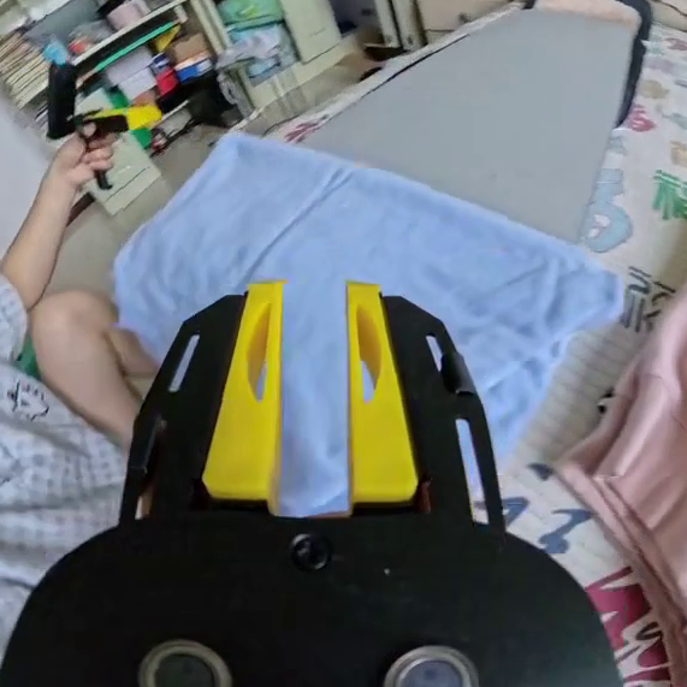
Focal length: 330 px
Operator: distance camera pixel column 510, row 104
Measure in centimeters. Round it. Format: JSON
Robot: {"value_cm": 39}
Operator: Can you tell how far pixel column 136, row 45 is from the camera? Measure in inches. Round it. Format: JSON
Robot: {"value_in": 43}
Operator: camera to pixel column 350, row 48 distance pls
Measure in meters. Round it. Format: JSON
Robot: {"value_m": 1.83}
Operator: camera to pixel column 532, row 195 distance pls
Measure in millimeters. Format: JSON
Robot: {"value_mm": 298}
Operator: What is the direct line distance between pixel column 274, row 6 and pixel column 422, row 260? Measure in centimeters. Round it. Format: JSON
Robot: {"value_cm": 224}
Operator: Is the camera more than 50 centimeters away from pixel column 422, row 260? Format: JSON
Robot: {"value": false}
